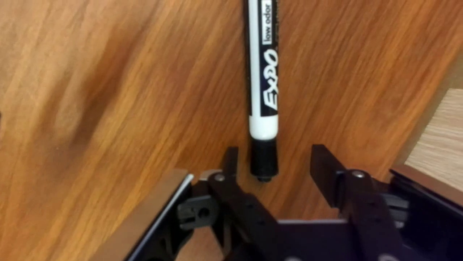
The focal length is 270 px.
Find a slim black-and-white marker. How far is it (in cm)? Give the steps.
Location: (261, 67)
Edge pixels: (249, 91), (278, 90)
Apparent size = sqrt((278 - 249)**2 + (91 - 90)**2) = 29 px
Physical size ~ 1.5 cm
Depth = focal length * physical size / apparent size = 270 * 1.5 / 29 = 14.0 cm
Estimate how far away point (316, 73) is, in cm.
15.8
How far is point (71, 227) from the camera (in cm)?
14.6
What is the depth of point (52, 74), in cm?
12.7
